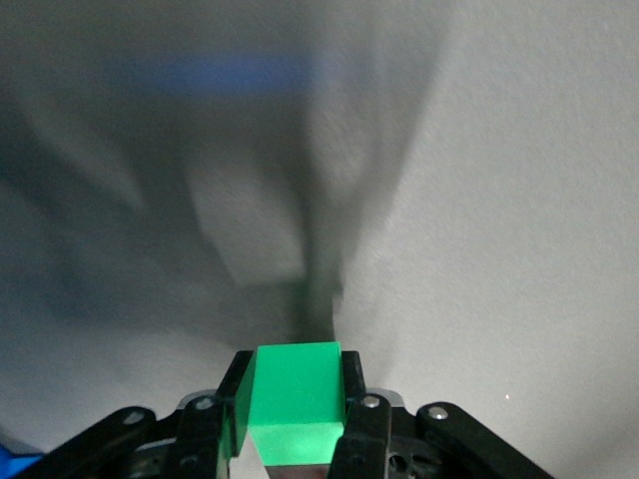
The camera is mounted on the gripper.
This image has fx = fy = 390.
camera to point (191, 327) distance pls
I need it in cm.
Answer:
17.5
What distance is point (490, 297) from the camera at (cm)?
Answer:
17.1
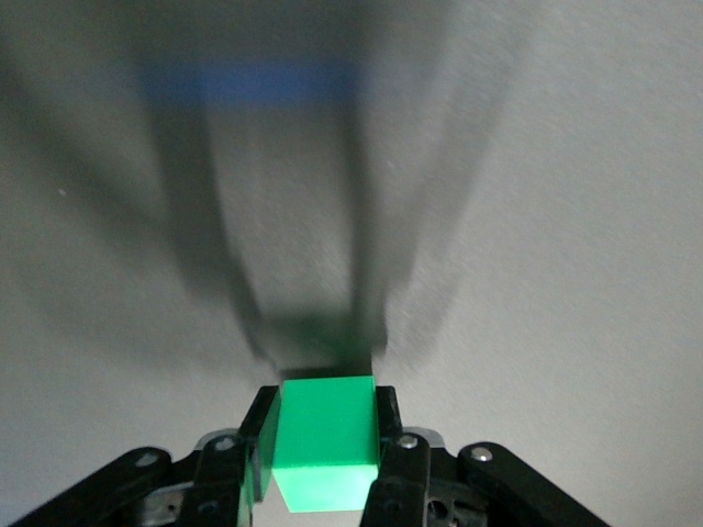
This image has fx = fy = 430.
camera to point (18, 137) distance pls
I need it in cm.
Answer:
10.5
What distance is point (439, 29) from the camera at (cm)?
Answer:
9.1
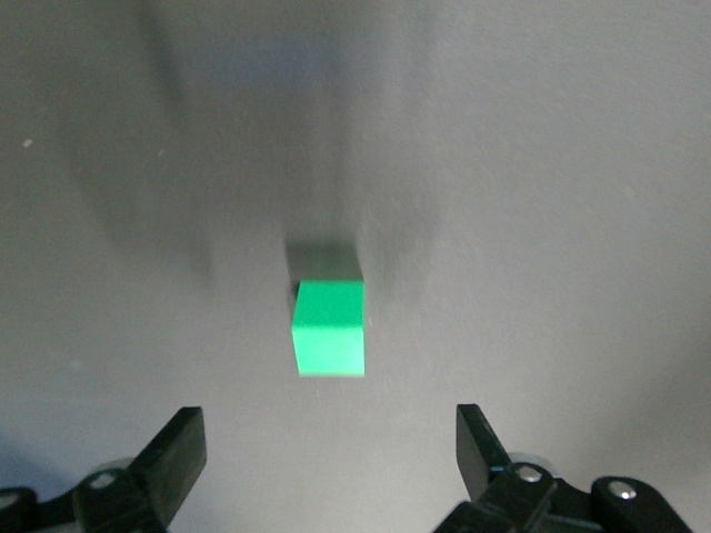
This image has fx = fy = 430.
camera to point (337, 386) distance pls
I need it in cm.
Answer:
28.7
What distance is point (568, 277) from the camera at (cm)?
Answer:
22.3
